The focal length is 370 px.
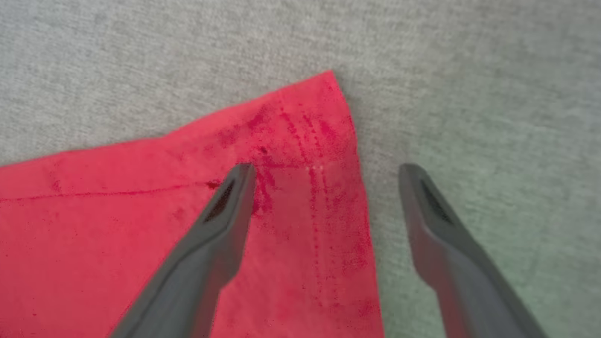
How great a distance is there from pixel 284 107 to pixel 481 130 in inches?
2.25

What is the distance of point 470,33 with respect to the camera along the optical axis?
99 millimetres

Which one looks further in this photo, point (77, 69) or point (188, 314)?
point (77, 69)

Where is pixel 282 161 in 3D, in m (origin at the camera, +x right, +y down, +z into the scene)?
(-0.005, -0.003, 0.113)

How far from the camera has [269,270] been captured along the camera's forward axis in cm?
12.1

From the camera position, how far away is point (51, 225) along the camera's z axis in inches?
5.61

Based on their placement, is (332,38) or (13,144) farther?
(13,144)

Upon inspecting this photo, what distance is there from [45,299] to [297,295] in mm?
103

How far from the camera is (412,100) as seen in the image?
104mm

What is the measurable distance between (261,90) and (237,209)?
42 millimetres

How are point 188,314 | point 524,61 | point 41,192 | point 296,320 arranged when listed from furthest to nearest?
point 41,192 → point 296,320 → point 524,61 → point 188,314

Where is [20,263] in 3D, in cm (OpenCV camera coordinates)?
(-11.0, 3.7, 14.9)

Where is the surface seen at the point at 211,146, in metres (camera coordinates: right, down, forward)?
(-0.028, -0.007, 0.119)

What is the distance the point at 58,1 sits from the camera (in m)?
0.132

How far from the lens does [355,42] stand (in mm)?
107

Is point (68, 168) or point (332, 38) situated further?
point (68, 168)

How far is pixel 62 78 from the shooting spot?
134 millimetres

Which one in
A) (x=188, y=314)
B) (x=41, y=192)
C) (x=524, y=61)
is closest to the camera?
(x=188, y=314)

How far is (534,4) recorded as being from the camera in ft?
0.310

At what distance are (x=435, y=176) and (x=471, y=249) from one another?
1.35 inches

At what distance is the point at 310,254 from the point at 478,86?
70mm

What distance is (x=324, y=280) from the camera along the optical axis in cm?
11.5

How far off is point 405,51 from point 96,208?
120 mm
